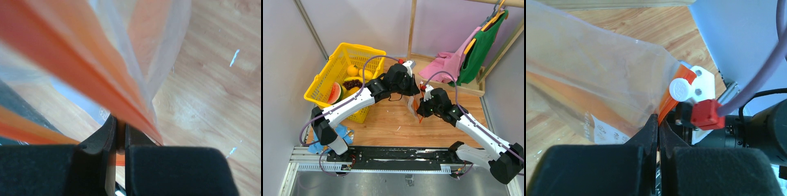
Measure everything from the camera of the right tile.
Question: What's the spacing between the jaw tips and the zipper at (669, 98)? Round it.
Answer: 0.03 m

